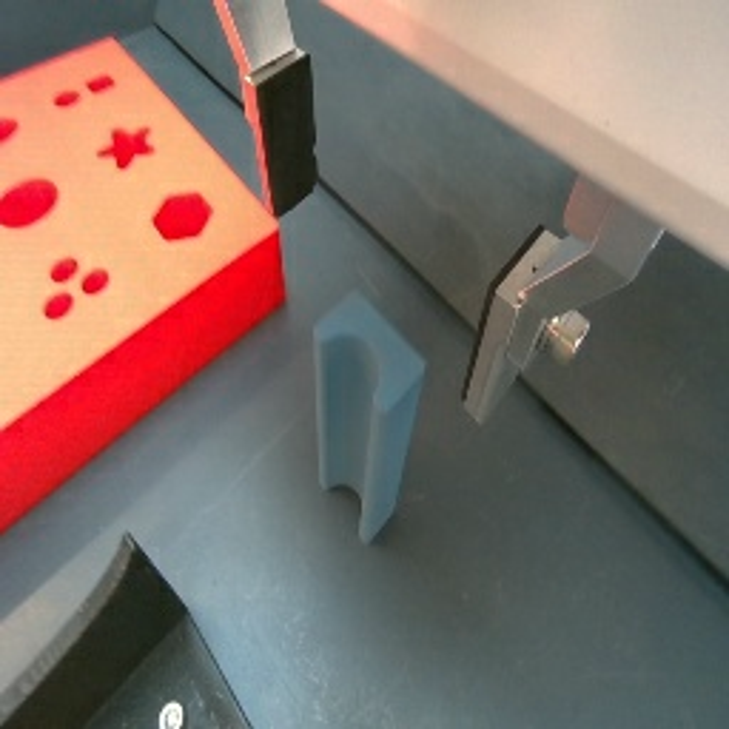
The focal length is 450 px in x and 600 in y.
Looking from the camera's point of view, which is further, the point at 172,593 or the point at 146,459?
the point at 146,459

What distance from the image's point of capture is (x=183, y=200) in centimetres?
27.7

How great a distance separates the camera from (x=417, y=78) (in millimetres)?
309

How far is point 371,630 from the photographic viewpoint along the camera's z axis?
0.215m

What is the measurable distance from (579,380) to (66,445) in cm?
28.5

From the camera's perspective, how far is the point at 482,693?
0.670 feet

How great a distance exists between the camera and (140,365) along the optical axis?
24.1cm

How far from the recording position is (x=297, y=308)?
30.4 cm

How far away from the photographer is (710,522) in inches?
8.96

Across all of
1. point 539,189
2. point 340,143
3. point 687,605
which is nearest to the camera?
point 687,605

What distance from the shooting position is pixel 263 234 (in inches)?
10.32

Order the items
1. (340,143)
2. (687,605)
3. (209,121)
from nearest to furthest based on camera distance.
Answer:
(687,605) < (340,143) < (209,121)

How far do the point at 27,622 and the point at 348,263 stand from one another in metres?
0.241

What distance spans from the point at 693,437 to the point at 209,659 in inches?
10.06

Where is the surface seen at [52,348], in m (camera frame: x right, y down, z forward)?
(-0.151, -0.006, 0.219)

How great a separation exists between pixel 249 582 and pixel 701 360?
0.248 m

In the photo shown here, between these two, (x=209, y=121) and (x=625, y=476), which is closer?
(x=625, y=476)

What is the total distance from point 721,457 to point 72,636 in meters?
0.296

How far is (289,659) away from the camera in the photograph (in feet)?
0.681

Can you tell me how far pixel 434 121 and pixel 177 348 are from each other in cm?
20.2

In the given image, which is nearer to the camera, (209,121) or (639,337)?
(639,337)

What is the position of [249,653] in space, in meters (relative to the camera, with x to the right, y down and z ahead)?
(-0.050, 0.102, 0.208)

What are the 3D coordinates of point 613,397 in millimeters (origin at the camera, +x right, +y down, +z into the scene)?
(146, 14, 250)
